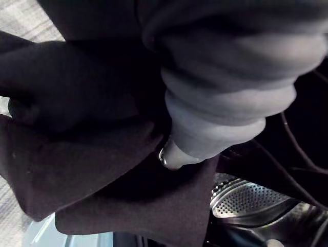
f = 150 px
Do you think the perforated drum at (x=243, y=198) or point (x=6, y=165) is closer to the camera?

point (x=6, y=165)

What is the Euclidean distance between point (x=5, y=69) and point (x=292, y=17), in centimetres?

14.3

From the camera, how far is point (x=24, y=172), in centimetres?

9.9

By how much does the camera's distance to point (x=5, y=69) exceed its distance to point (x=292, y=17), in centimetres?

5.7

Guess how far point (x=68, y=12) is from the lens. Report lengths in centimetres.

7.7

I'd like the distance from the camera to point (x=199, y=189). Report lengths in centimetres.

10.3

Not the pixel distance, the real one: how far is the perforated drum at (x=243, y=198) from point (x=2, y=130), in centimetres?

69.0

